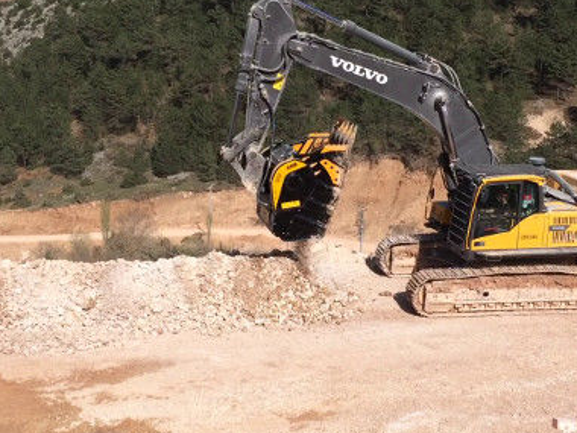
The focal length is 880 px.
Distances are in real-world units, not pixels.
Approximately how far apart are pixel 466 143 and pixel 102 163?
21268 mm

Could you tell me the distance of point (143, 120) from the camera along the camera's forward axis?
36.5 metres

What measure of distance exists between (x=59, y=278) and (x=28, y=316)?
1121 millimetres

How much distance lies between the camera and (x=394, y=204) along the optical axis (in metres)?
28.5

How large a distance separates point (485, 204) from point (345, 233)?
11532 mm

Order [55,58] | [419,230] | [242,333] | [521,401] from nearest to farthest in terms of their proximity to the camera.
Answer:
1. [521,401]
2. [242,333]
3. [419,230]
4. [55,58]

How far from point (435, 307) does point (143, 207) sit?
609 inches

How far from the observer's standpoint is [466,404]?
12758mm

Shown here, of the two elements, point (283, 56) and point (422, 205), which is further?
point (422, 205)

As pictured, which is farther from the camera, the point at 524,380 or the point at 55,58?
the point at 55,58

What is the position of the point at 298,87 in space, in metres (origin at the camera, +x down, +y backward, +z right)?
(-4.77, -32.54, 0.37)

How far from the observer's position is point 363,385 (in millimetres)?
13354

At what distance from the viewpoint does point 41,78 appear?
133 feet

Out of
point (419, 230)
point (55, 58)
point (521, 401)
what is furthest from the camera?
point (55, 58)

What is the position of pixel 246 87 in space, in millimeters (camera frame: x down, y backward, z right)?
(-2266, -15494, -730)

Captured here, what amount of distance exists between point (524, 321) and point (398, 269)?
3.13 meters

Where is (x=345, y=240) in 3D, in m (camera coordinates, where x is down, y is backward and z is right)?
(0.69, -24.90, 1.61)

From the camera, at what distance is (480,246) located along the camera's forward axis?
1559 centimetres

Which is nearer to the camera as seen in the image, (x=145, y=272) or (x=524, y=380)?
(x=524, y=380)

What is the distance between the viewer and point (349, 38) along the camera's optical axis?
32.1 meters

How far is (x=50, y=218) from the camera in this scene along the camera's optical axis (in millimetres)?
29419

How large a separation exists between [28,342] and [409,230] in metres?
13.7

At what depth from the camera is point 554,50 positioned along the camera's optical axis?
1290 inches
